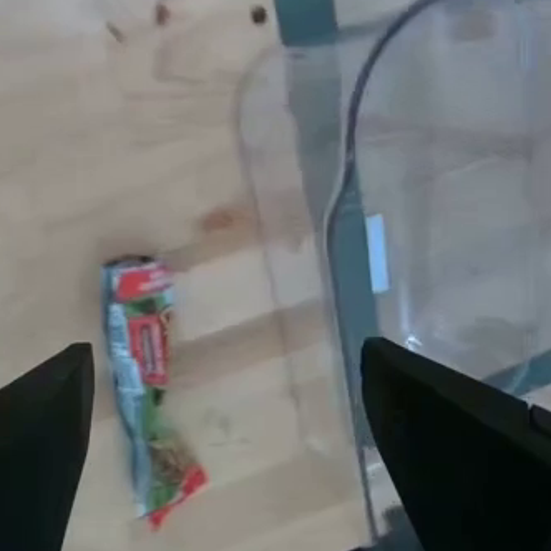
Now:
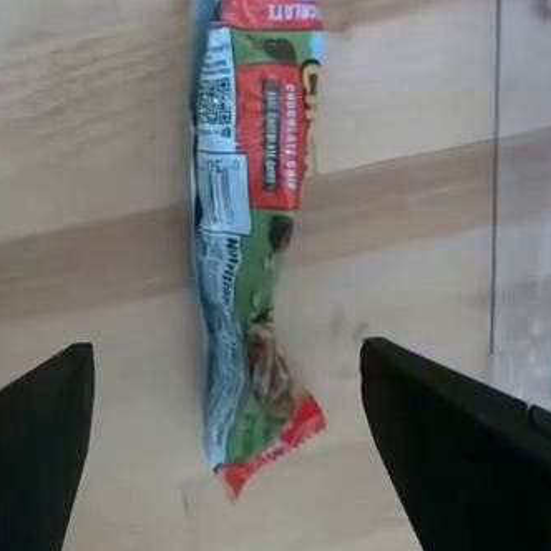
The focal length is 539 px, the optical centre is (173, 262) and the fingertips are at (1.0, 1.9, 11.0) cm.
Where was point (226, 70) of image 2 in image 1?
[120, 320]
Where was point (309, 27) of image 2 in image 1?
[162, 288]
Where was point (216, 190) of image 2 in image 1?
[123, 373]
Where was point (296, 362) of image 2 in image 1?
[185, 446]
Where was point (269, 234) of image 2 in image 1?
[155, 393]
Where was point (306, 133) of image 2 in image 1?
[166, 343]
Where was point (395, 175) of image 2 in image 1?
[226, 335]
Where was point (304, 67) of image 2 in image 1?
[162, 311]
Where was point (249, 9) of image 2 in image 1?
[128, 289]
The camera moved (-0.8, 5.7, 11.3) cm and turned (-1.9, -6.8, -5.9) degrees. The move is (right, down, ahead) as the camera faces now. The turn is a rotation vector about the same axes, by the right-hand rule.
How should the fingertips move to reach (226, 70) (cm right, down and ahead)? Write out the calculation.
Match in image 1: (120, 320)
Lens distortion: small
Corrected for the turn = (120, 320) rotated by (1.9, 6.8, 5.9) degrees = (179, 299)
Disparity in y = 299 - 70 = 229 px
Pixels from centre = 299 - 262 = 37 px
Depth = (focal length * move down - pixels from centre * move ahead) / disparity = (539 * 5.7 - 37 * 11.3) / 229 = (3072.3 - 418.1) / 229 = 2654.2 / 229 = 11.6 cm
Right of the camera = (x - centre x) * depth / focal length = (226 - 173) * 11.6 / 539 = 1.1 cm
Down from the camera = (y - centre y) * depth / focal length = (70 - 262) * 11.6 / 539 = -4.1 cm
Offset = (right, down, depth) - fingertips = (1.1, -4.1, 11.6) - (1.0, 1.9, 11.0) = (0.1, -6.0, 0.6) cm
Would closing now pinch that exact spot? no
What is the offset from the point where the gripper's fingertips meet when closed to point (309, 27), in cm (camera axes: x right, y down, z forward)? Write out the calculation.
Match in image 1: (162, 288)
Lens distortion: small
Corrected for the turn = (162, 288) rotated by (1.9, 6.8, 5.9) degrees = (224, 272)
Disparity in y = 272 - 27 = 245 px
Pixels from centre = 272 - 262 = 10 px
Depth = (focal length * move down - pixels from centre * move ahead) / disparity = (539 * 5.7 - 10 * 11.3) / 245 = (3072.3 - 113) / 245 = 2959.3 / 245 = 12.1 cm
Right of the camera = (x - centre x) * depth / focal length = (309 - 173) * 12.1 / 539 = 3.1 cm
Down from the camera = (y - centre y) * depth / focal length = (27 - 262) * 12.1 / 539 = -5.3 cm
Offset = (right, down, depth) - fingertips = (3.1, -5.3, 12.1) - (1.0, 1.9, 11.0) = (2.1, -7.2, 1.1) cm
Would closing now pinch that exact spot? no
